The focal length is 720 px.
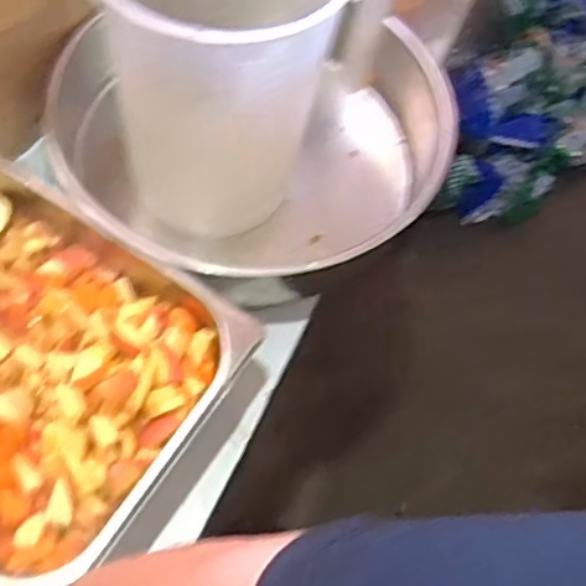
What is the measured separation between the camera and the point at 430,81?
691 mm

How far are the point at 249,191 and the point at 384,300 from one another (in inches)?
37.04

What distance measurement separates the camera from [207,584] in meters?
0.287

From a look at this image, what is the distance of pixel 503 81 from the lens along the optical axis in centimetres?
158.3

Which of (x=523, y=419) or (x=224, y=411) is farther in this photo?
(x=523, y=419)

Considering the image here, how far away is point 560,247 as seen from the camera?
1.626 metres

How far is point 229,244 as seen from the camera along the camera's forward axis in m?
0.695

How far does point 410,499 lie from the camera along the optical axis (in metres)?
1.432

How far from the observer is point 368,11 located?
60.5 centimetres

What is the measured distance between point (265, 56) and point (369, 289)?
1.062m

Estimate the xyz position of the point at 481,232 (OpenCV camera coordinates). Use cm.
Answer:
(41.2, -13.7, 163.3)

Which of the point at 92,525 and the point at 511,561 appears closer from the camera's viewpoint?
the point at 511,561

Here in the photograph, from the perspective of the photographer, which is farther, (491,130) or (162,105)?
(491,130)

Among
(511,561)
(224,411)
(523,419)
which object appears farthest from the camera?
(523,419)

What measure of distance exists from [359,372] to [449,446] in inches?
8.96

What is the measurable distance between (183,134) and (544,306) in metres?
1.159

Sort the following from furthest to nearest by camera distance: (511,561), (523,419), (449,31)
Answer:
1. (523,419)
2. (449,31)
3. (511,561)

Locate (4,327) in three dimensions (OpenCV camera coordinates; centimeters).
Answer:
(-23.8, 2.9, 57.3)

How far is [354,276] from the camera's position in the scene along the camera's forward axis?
152.0 centimetres

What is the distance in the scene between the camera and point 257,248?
27.62 inches

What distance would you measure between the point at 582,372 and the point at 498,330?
0.581 feet

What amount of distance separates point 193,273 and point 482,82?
110.2 centimetres

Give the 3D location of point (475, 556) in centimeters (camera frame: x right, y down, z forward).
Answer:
(5.2, 7.7, 22.1)
